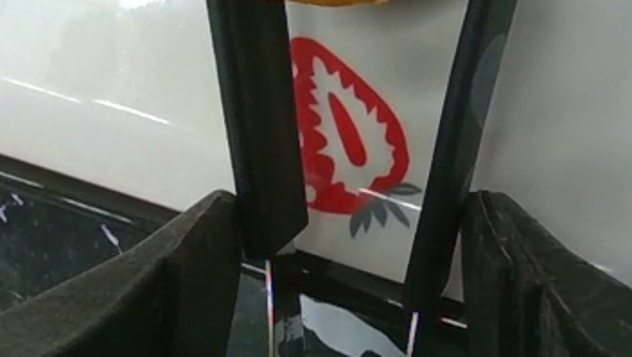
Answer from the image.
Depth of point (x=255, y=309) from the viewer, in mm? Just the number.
195
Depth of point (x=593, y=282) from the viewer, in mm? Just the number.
94
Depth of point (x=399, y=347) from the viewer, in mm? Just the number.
181
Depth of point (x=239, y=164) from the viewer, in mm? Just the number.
146
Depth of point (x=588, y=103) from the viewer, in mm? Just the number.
143
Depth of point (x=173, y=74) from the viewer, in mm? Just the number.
182
